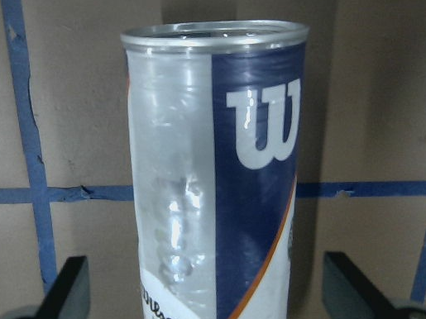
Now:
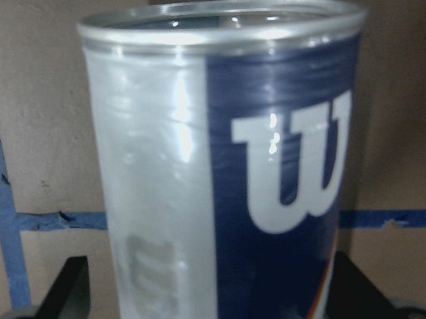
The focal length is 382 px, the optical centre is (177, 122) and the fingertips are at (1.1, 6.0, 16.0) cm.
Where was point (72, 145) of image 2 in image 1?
[93, 131]
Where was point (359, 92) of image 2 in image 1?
[309, 86]
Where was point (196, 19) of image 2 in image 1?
[197, 34]
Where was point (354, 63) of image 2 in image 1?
[301, 61]
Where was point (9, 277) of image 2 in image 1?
[39, 241]
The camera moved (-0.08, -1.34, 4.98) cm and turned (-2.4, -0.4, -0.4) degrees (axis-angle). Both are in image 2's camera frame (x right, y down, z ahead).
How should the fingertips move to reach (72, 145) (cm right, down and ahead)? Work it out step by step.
In image 1: (93, 131)
Lens distortion: small
Corrected for the turn = (93, 131) rotated by (2.4, 0.4, 0.4) degrees = (96, 114)
Parallax in y = 114 − 145 = -31 px
Pixels from centre = 114 − 122 = -8 px
Depth = (focal length × move down − pixels from centre × move ahead) / parallax = (382 × (-1.34) − (-8) × 4.98) / (-31) = (-511.88 − (-39.84)) / (-31) = -472.04 / (-31) = 15.2 cm
Right of the camera = (x − centre x) × depth / focal length = (72 − 177) × 15.2 / 382 = -4.2 cm
Down from the camera = (y − centre y) × depth / focal length = (145 − 122) × 15.2 / 382 = 0.9 cm
Offset = (right, down, depth) − fingertips = (-4.2, 0.9, 15.2) − (1.1, 6.0, 16.0) = (-5.3, -5.1, -0.8) cm
Between the fingers? no
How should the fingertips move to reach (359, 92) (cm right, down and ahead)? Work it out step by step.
In image 1: (309, 86)
Lens distortion: small
Corrected for the turn = (309, 86) rotated by (2.4, 0.4, 0.4) degrees = (313, 71)
Parallax in x = 313 − 359 = -46 px
Pixels from centre = 313 − 177 = 136 px
Depth = (focal length × move right − pixels from centre × move ahead) / parallax = (382 × (-0.08) − 136 × 4.98) / (-46) = (-30.56 − 677.28) / (-46) = -707.84 / (-46) = 15.4 cm
Right of the camera = (x − centre x) × depth / focal length = (359 − 177) × 15.4 / 382 = 7.3 cm
Down from the camera = (y − centre y) × depth / focal length = (92 − 122) × 15.4 / 382 = -1.2 cm
Offset = (right, down, depth) − fingertips = (7.3, -1.2, 15.4) − (1.1, 6.0, 16.0) = (6.2, -7.2, -0.6) cm
Between the fingers? no
